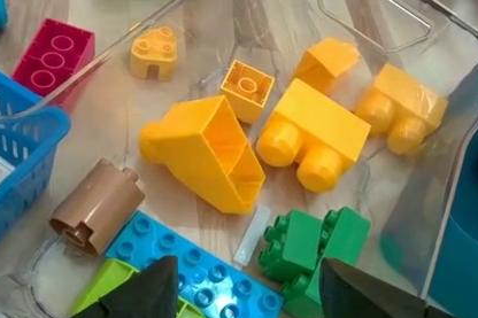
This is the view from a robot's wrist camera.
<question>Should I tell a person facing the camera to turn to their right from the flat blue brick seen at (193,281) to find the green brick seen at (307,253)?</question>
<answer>no</answer>
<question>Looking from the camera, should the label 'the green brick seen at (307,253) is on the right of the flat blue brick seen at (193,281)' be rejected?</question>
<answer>no</answer>
